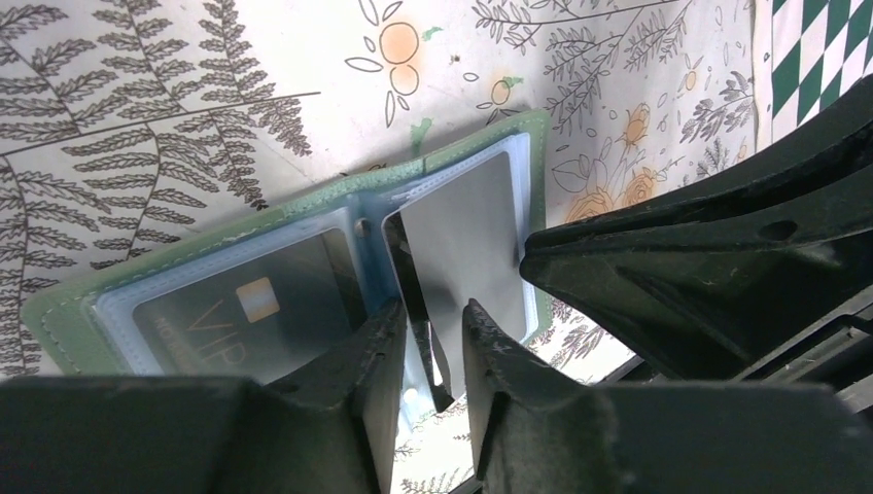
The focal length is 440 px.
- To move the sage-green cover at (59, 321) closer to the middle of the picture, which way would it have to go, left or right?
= right
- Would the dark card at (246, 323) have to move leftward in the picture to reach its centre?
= no
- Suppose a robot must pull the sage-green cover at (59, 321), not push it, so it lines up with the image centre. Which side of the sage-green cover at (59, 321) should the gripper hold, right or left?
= right
